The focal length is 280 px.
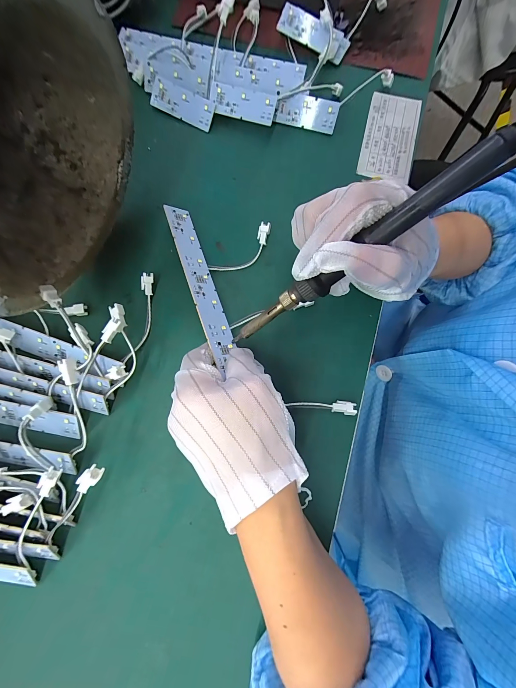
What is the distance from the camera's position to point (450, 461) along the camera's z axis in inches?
7.53

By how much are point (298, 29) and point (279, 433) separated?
396mm

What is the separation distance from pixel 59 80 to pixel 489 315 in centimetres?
32.8

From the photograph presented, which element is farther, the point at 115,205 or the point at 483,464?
the point at 115,205

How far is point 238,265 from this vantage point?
0.255 meters

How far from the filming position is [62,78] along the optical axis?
0.175 m

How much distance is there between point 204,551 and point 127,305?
0.209 metres

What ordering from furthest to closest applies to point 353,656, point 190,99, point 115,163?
point 190,99
point 115,163
point 353,656

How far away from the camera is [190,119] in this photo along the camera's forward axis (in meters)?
0.277

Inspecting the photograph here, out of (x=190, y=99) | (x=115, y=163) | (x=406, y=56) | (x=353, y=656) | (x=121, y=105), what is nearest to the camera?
(x=353, y=656)

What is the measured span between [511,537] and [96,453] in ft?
0.904

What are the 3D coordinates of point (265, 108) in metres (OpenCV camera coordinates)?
(0.007, -0.222, 0.262)

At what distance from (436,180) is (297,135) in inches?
7.86

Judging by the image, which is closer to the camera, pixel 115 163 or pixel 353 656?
pixel 353 656

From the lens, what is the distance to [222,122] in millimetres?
277

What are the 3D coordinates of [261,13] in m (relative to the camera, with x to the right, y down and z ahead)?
(0.004, -0.359, 0.301)

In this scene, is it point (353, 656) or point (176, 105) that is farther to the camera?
point (176, 105)

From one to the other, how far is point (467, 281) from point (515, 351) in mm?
111

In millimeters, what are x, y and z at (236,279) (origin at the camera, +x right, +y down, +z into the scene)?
(-19, -59, 253)

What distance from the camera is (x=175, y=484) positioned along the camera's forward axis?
22.3 centimetres

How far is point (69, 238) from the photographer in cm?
23.1

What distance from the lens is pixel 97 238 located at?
244mm

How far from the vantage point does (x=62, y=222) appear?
228 millimetres
